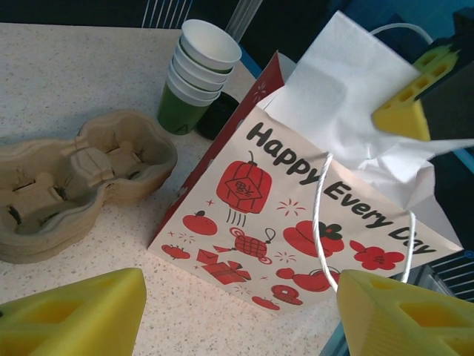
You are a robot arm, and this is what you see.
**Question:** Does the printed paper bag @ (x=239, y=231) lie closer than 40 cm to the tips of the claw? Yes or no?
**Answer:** yes

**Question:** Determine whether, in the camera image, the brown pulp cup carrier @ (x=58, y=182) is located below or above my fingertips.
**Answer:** Above.

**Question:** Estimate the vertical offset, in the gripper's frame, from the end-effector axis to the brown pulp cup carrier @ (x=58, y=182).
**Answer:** Down 72 mm.

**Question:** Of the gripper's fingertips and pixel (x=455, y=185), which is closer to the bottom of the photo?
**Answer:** The gripper's fingertips.

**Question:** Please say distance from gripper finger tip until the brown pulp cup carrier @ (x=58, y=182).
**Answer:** Roughly 293 mm.

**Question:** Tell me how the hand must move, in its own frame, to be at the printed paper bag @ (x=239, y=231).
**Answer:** Left 2 mm, down 110 mm, forward 169 mm.

